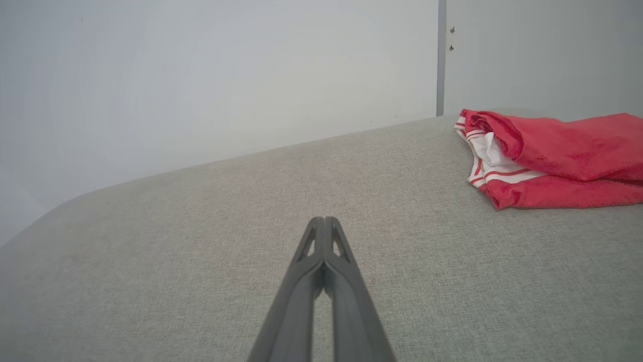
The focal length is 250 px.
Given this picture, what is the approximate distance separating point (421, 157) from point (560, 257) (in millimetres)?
177

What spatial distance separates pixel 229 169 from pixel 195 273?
21.8 centimetres

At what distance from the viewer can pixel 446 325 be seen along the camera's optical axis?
0.536 feet

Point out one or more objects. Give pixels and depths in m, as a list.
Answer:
- garment (553, 156): 0.224 m

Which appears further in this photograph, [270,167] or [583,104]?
[583,104]

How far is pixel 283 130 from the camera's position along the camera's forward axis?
0.659 m

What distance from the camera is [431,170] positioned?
297 mm

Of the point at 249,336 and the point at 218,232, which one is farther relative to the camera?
the point at 218,232

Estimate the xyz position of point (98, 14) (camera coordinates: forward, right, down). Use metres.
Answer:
(0.503, -0.476, -0.356)

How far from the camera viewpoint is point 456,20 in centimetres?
57.4

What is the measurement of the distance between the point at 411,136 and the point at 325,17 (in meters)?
0.336

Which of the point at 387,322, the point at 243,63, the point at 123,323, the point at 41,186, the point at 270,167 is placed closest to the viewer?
the point at 387,322

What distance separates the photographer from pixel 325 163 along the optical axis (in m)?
0.365

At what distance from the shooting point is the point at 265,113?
2.088 feet

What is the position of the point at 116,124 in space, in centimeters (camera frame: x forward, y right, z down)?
(65.9, -55.4, -15.3)

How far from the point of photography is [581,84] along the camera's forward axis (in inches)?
24.59

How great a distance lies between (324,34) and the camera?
0.542 meters

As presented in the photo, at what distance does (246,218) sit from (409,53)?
1.690ft
